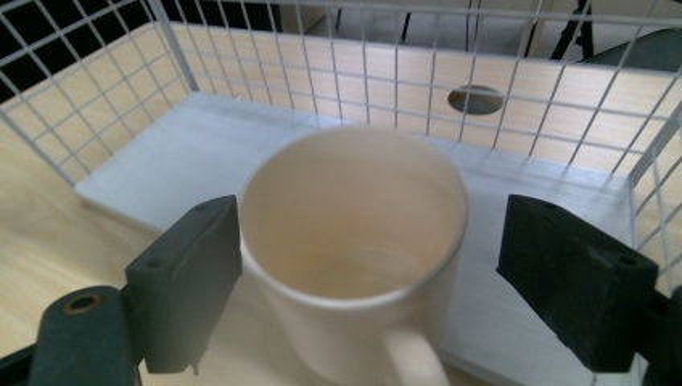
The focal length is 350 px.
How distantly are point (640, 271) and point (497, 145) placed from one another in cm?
23.2

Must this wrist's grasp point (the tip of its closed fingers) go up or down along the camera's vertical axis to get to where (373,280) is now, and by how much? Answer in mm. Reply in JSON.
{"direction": "down", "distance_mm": 43}

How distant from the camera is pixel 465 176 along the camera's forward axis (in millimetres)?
244

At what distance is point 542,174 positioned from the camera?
0.776 ft

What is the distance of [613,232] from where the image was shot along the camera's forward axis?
0.20 m

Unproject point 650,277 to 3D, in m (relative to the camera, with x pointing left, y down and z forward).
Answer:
(-0.056, 0.015, 0.063)

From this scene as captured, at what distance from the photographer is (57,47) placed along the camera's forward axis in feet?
2.73

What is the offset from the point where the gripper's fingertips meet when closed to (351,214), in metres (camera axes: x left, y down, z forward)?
(0.003, 0.006, 0.080)

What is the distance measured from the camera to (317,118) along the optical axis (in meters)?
0.31

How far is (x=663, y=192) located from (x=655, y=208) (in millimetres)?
18

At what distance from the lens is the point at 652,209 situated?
0.22m

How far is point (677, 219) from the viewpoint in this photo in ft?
0.71

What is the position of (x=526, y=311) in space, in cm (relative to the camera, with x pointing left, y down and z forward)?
(-9.5, 6.0, 17.7)

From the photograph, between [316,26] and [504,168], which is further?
[316,26]

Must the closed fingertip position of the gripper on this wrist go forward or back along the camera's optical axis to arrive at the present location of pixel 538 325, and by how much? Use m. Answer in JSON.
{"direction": "forward", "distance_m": 0.059}

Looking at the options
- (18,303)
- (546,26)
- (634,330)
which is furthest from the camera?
(546,26)

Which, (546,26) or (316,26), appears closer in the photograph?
(546,26)

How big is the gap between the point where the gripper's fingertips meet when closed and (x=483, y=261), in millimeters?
117

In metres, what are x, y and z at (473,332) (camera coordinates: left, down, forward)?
(-0.066, 0.069, 0.173)

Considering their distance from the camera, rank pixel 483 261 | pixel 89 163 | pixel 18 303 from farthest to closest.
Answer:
pixel 89 163 > pixel 18 303 > pixel 483 261

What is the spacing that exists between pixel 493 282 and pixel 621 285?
13.4 cm

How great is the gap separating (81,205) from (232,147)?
0.461 feet

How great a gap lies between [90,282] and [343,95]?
0.27 m

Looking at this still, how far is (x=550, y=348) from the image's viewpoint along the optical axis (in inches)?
6.44

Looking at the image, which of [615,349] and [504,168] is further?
[504,168]

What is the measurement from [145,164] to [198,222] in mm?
259

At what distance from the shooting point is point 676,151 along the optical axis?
255mm
